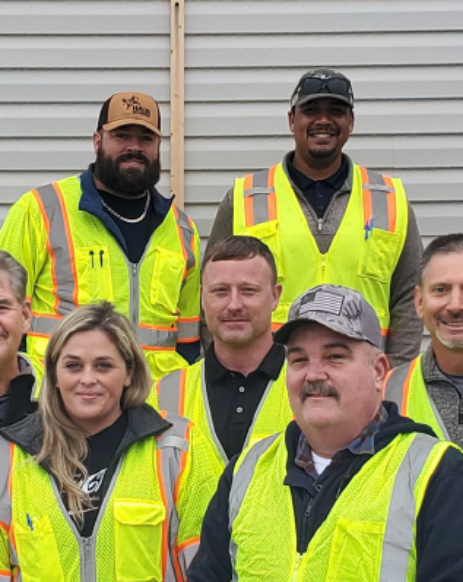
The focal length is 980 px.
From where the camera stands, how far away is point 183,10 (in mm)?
4499

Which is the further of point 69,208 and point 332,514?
point 69,208

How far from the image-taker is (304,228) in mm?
3850

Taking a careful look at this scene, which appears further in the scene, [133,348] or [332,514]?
[133,348]

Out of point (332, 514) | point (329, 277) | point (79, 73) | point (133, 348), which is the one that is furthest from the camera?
point (79, 73)

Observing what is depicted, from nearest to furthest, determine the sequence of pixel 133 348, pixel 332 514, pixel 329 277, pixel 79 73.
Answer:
pixel 332 514 → pixel 133 348 → pixel 329 277 → pixel 79 73

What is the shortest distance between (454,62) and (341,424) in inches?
111

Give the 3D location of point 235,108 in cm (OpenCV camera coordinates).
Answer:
(2, -83, 454)

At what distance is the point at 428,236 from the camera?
4548mm

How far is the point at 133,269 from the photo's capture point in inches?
152

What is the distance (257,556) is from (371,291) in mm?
1831

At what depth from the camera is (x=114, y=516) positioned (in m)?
2.47

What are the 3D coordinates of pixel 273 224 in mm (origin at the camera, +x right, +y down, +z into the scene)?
(166, -259, 3859)

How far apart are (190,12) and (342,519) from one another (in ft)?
9.88

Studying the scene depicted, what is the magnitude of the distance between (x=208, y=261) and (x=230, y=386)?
1.40 feet

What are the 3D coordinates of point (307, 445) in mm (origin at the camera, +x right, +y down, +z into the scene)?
(180, 365, 2300)

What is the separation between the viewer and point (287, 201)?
154 inches

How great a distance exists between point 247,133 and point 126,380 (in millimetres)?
2149

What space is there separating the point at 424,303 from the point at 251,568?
42.5 inches

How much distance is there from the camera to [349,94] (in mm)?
3925

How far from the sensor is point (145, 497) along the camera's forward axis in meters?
2.52

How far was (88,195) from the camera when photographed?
3898 mm
